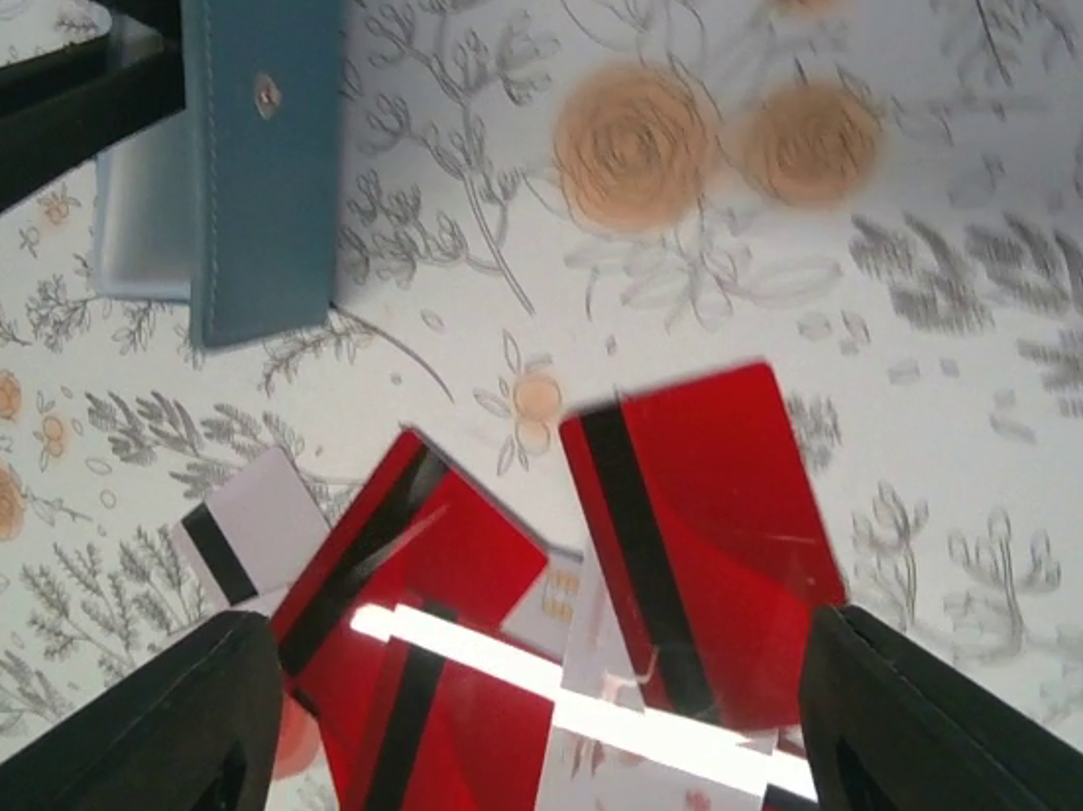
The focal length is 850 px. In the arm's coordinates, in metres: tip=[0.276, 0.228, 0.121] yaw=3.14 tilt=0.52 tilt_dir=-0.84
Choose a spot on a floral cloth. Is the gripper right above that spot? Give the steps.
Floral cloth: at (948, 165)
Spot straight below the gripper: (726, 468)
Gap right in the image ~ 0.047 m
Gap up in the image ~ 0.067 m
Image right, in the arm's axes = (cos(yaw), sin(yaw)) = (cos(3.14), sin(3.14)) = (-1.000, 0.002)
Image up, in the arm's axes = (-sin(yaw), cos(yaw)) = (-0.002, -1.000)
Move = gap right * image right + gap up * image up = 0.047 * (-1.000, 0.002) + 0.067 * (-0.002, -1.000) = (-0.047, -0.067) m
Target = tip + move = (0.276, 0.228) + (-0.047, -0.067) = (0.229, 0.161) m
Distance to move = sqrt((-0.047)**2 + (-0.067)**2) = 0.082 m
Lined up (within 0.02 m)? 0.082 >= 0.02, so no
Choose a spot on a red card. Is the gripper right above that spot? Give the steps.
Red card: at (698, 505)
Spot straight below the gripper: (726, 468)
Gap right in the image ~ -0.006 m
Gap up in the image ~ -0.009 m
Image right, in the arm's axes = (cos(yaw), sin(yaw)) = (cos(3.14), sin(3.14)) = (-1.000, 0.002)
Image up, in the arm's axes = (-sin(yaw), cos(yaw)) = (-0.002, -1.000)
Move = gap right * image right + gap up * image up = -0.006 * (-1.000, 0.002) + (-0.009) * (-0.002, -1.000) = (0.006, 0.009) m
Target = tip + move = (0.276, 0.228) + (0.006, 0.009) = (0.282, 0.237) m
Distance to move = sqrt(0.006**2 + 0.009**2) = 0.011 m
Lined up (within 0.02 m)? 0.011 < 0.02, so yes
